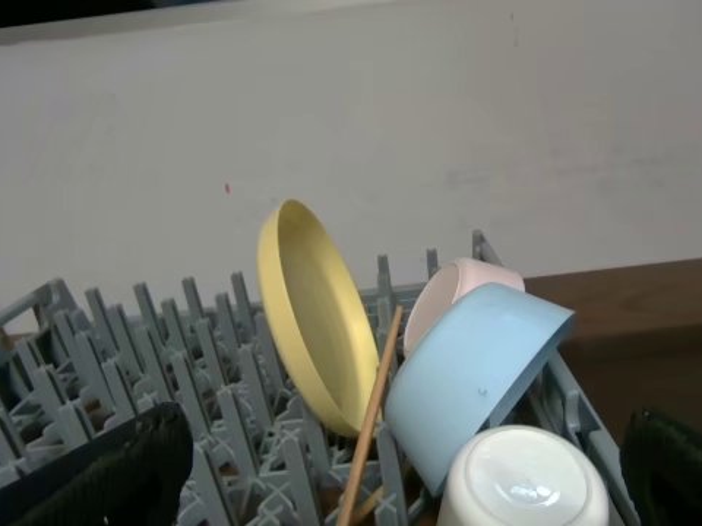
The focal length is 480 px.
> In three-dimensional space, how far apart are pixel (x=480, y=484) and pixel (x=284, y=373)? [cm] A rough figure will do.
About 31 cm.
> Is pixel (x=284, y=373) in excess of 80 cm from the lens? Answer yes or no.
No.
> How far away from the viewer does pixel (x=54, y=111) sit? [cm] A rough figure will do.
About 59 cm.
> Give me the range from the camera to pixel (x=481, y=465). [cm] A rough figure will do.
About 18 cm.
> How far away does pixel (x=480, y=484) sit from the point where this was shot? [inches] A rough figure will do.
About 7 in.
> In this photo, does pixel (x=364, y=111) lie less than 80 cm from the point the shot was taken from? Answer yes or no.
Yes.
